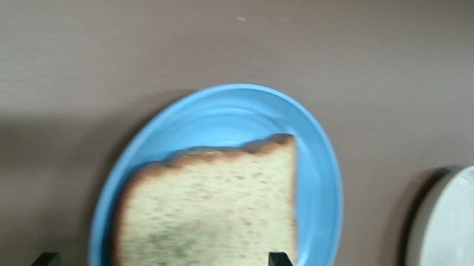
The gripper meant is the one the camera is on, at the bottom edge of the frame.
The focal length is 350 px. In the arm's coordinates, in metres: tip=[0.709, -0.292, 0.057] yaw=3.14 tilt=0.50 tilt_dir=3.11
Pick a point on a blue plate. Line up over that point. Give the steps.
Blue plate: pixel (232, 114)
Where the gripper would land: (133, 228)
Error right in the image ≈ 0.083 m
Error up in the image ≈ 0.061 m
Image right, in the arm's axes = (cos(yaw), sin(yaw)) = (cos(3.14), sin(3.14)) = (-1.000, 0.002)
Image up, in the arm's axes = (-sin(yaw), cos(yaw)) = (-0.002, -1.000)
Move = error right · image right + error up · image up = 0.083 · (-1.000, 0.002) + 0.061 · (-0.002, -1.000) = (-0.083, -0.061) m
Target = tip + move = (0.709, -0.292) + (-0.083, -0.061) = (0.626, -0.353) m
Distance to move = √((-0.083)² + (-0.061)²) = 0.103 m
Lined up to begin with (within 0.02 m)? 0.103 ≥ 0.02, so no
